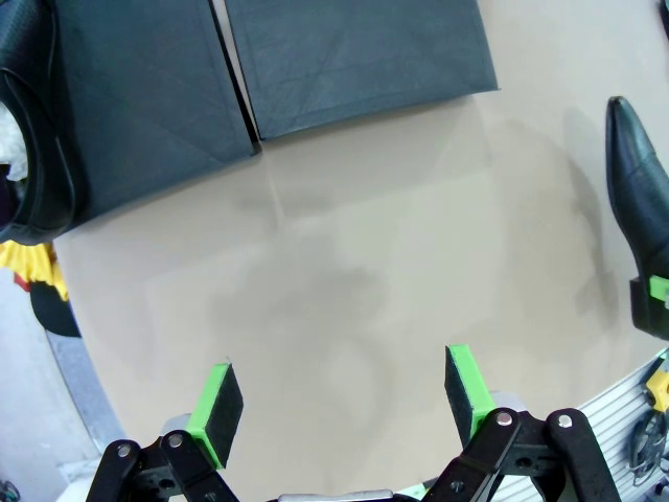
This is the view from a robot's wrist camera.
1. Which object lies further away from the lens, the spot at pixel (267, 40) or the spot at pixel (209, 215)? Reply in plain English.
Ranking the spot at pixel (267, 40) and the spot at pixel (209, 215) by depth, the farther comes out as the spot at pixel (209, 215).
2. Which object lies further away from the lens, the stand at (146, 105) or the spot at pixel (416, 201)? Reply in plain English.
Ranking the stand at (146, 105) and the spot at pixel (416, 201) by depth, the farther comes out as the spot at pixel (416, 201).
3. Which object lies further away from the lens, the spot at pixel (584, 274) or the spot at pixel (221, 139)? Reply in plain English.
Ranking the spot at pixel (584, 274) and the spot at pixel (221, 139) by depth, the farther comes out as the spot at pixel (584, 274).
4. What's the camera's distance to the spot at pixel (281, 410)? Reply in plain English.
The distance from the camera to the spot at pixel (281, 410) is 14.3 inches.
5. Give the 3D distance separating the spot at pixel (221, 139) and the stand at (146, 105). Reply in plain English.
The distance from the spot at pixel (221, 139) to the stand at (146, 105) is 2.8 inches.
